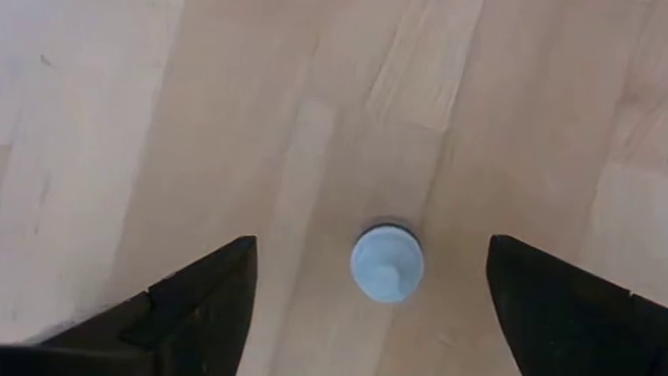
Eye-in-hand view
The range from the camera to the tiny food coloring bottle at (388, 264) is 4.2in.
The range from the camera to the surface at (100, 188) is 6.0in.
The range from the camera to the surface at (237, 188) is 5.8in.
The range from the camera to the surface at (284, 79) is 5.7in.
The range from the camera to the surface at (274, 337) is 5.8in.
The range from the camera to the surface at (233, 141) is 5.8in.
